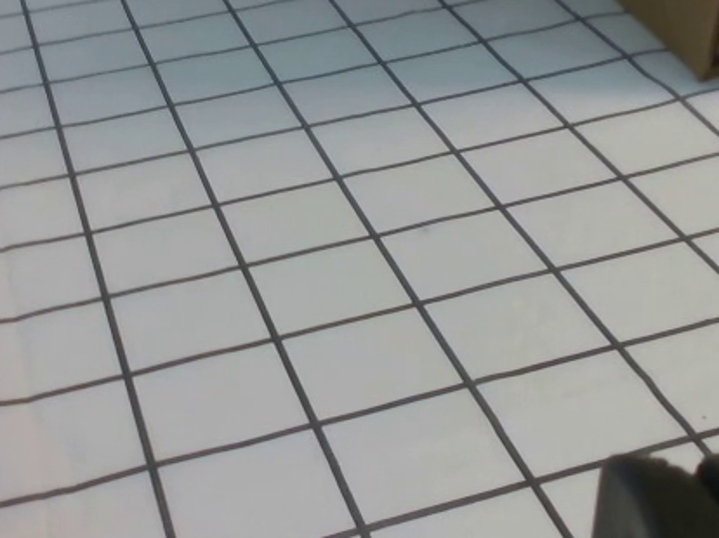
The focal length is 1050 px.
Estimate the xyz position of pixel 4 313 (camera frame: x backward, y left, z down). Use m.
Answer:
(-0.338, 0.116, 0.014)

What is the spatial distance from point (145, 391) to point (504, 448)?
105 millimetres

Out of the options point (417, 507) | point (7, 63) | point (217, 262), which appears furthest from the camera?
point (7, 63)

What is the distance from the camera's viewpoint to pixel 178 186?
1.284ft

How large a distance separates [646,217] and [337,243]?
103mm

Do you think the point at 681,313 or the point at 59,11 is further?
the point at 59,11

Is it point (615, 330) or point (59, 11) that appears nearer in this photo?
point (615, 330)

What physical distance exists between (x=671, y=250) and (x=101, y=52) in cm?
26.8

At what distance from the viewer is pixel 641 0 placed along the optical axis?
1.512ft

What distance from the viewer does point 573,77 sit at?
436 millimetres

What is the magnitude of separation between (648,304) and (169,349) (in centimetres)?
14.6

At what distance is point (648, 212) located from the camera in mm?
364

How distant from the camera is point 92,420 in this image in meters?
0.30

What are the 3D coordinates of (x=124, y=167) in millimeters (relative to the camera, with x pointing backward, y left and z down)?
(-402, 90, -39)

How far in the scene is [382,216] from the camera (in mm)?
371

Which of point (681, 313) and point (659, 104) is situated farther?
point (659, 104)

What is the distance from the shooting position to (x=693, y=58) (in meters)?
0.43

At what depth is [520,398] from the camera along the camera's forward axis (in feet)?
0.98

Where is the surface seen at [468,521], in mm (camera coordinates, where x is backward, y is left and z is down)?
(-266, -27, 64)

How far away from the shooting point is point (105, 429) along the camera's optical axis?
0.971 ft

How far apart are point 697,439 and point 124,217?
20.6 cm

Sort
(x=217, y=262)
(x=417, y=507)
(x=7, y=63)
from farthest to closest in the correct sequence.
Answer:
(x=7, y=63) → (x=217, y=262) → (x=417, y=507)

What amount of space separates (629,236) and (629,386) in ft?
0.23
